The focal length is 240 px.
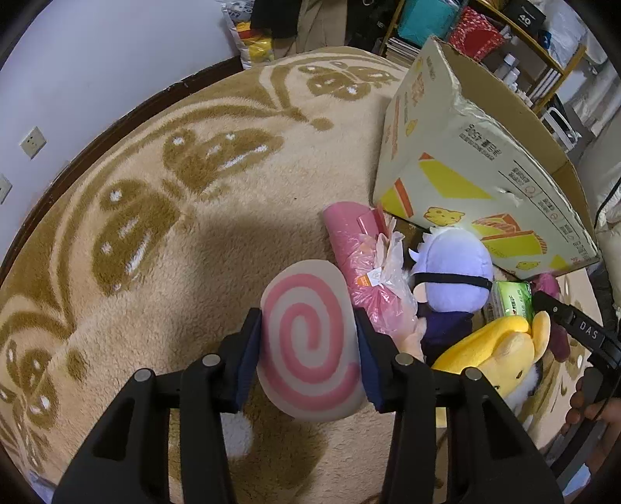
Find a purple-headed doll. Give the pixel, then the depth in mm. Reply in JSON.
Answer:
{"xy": [450, 271], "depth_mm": 135}

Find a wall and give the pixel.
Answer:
(97, 78)

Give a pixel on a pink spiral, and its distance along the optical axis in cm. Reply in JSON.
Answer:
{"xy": [310, 341], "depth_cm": 9.2}

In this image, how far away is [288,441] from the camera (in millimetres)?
114

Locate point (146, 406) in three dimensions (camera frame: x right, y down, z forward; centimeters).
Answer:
(-4.8, 4.5, 4.8)

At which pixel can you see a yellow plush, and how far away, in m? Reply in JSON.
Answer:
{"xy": [496, 344], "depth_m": 0.097}

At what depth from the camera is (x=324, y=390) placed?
8.2 centimetres

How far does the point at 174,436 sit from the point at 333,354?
4.89 inches

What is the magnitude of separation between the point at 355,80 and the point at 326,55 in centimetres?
11.5

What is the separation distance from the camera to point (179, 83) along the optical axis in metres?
0.728

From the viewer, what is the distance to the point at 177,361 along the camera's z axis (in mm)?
119

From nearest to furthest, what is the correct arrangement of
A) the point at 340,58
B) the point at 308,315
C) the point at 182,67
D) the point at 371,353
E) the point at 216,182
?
the point at 371,353, the point at 308,315, the point at 216,182, the point at 340,58, the point at 182,67

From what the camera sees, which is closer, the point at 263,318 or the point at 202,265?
the point at 263,318

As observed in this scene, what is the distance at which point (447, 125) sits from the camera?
89mm

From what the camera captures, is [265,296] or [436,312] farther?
[436,312]

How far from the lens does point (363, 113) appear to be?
8.97 inches

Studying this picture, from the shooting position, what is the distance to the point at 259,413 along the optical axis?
11.8 centimetres

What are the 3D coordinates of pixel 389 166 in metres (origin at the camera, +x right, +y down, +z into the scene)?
(0.058, -0.061, 0.154)

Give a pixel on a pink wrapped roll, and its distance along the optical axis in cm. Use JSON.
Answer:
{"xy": [349, 240], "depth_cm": 13.0}

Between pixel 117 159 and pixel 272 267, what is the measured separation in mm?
197

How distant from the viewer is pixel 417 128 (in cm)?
11.8

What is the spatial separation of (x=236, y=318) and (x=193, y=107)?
0.740 ft

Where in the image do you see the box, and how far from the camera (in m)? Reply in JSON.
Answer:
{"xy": [465, 154], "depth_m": 0.098}
